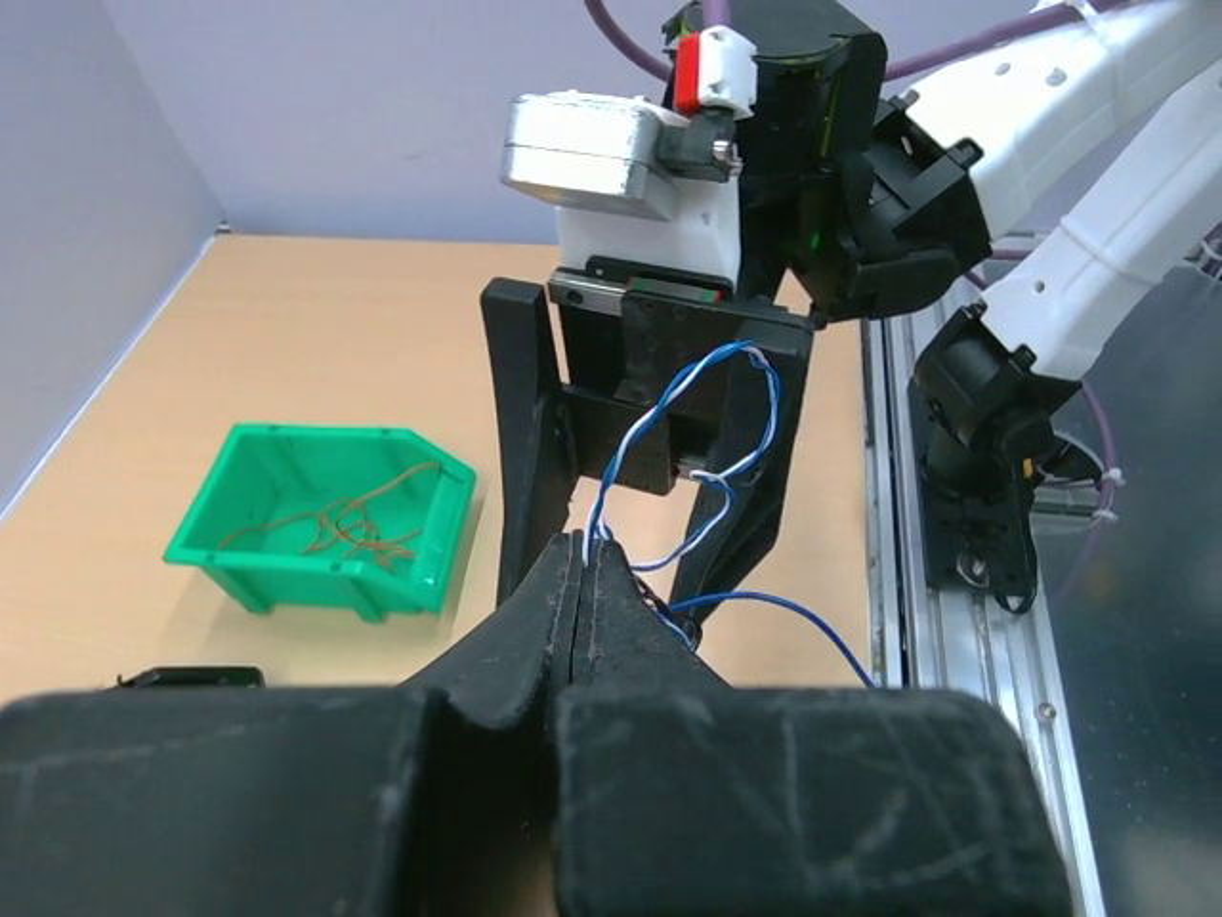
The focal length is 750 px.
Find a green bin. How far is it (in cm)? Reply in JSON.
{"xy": [273, 472], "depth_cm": 58.6}
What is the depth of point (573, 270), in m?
0.251
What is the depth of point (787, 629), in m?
0.511
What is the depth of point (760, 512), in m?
0.266
